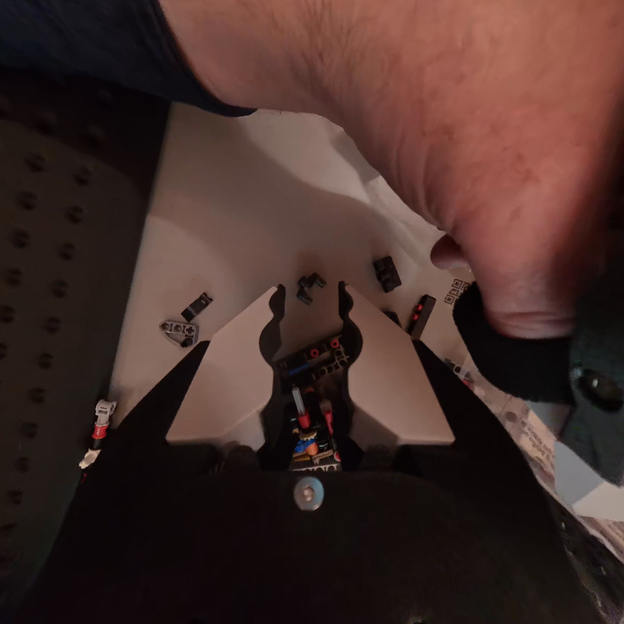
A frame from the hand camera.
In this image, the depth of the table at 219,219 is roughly 18.0 cm.
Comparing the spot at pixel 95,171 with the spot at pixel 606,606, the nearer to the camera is the spot at pixel 606,606.
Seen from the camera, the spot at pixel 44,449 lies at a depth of 15.8 cm.
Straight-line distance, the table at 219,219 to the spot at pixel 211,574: 18.1 cm.
